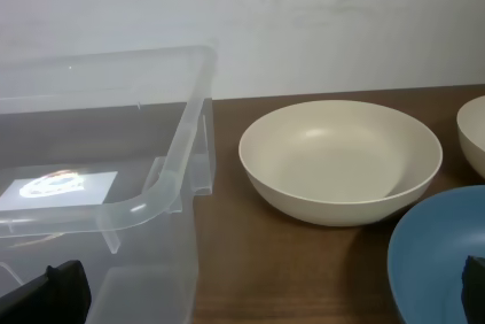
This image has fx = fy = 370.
Hey, is the white bowl at [342, 157] within 20 cm of your fingertips right now? True or false?
False
